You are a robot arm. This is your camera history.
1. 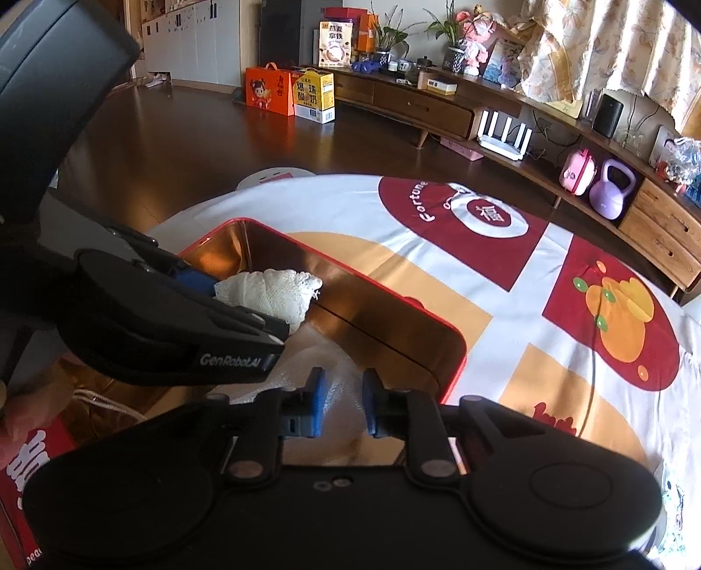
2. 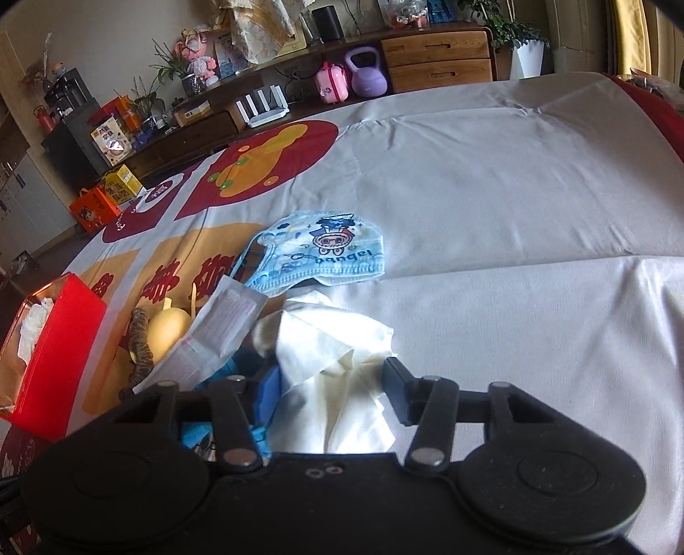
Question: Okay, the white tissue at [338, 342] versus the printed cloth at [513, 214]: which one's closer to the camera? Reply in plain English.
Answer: Of the white tissue at [338, 342] and the printed cloth at [513, 214], the one in front from the camera's view is the white tissue.

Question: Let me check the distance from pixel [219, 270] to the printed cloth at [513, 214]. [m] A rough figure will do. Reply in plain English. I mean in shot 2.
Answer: As the crow flies, pixel [219, 270] to the printed cloth at [513, 214] is 0.25 m.

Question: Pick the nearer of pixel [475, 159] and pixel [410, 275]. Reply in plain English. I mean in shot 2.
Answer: Depth-wise, of pixel [475, 159] and pixel [410, 275], the nearer is pixel [410, 275].

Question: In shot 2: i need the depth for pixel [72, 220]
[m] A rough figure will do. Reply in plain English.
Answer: In camera coordinates, pixel [72, 220] has a depth of 2.07 m.

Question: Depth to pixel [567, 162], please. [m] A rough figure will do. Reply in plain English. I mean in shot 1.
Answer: Measured from the camera, pixel [567, 162] is 1.10 m away.

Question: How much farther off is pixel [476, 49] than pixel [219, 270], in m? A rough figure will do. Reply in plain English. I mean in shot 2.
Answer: Relative to pixel [219, 270], pixel [476, 49] is further back by 0.75 m.

